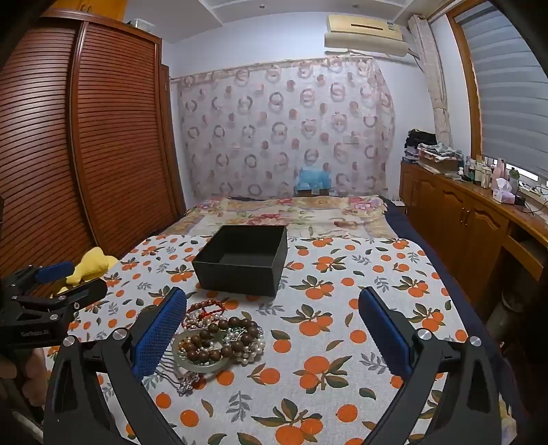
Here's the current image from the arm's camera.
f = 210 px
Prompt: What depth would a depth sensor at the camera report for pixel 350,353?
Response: Approx. 20.3 cm

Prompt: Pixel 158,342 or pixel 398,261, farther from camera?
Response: Pixel 398,261

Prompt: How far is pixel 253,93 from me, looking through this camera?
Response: Approx. 184.3 cm

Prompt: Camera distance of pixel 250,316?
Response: Approx. 27.4 cm

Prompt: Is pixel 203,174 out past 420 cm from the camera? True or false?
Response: False

